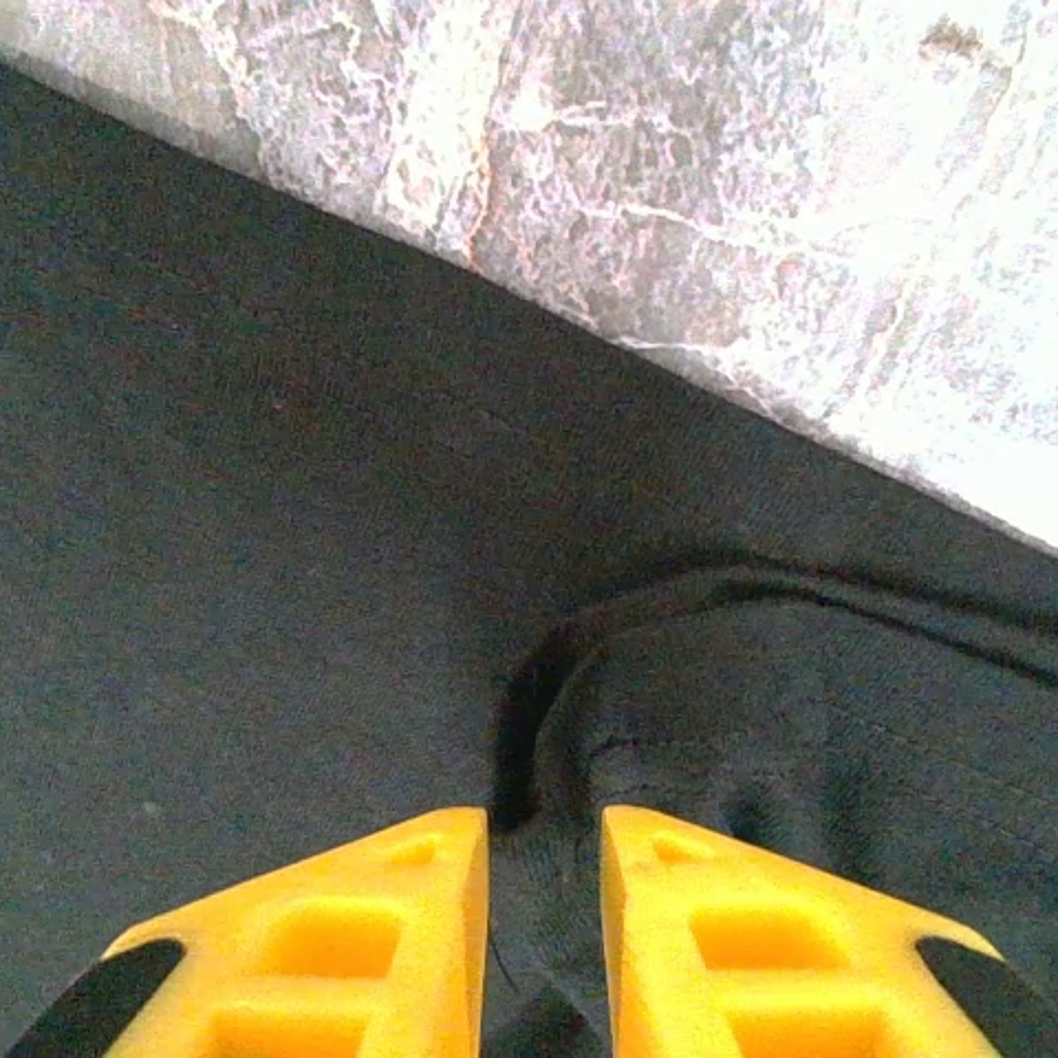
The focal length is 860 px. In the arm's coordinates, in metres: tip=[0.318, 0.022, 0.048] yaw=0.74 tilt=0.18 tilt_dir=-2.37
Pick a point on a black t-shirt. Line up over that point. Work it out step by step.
Black t-shirt: at (732, 706)
Where the gripper would land: (583, 684)
Error right in the picture ≈ 0.021 m
Error up in the picture ≈ -0.001 m
Picture right, in the arm's axes = (cos(yaw), sin(yaw)) = (cos(0.74), sin(0.74)) = (0.738, 0.674)
Picture up, in the arm's axes = (-sin(yaw), cos(yaw)) = (-0.674, 0.738)
Move = error right × picture right + error up × picture up = 0.021 × (0.738, 0.674) + (-0.001) × (-0.674, 0.738) = (0.016, 0.013) m
Target = tip + move = (0.318, 0.022) + (0.016, 0.013) = (0.334, 0.035) m
Length of the move = √(0.016² + 0.013²) = 0.021 m
Lined up to begin with (within 0.02 m)? 0.021 ≥ 0.02, so no
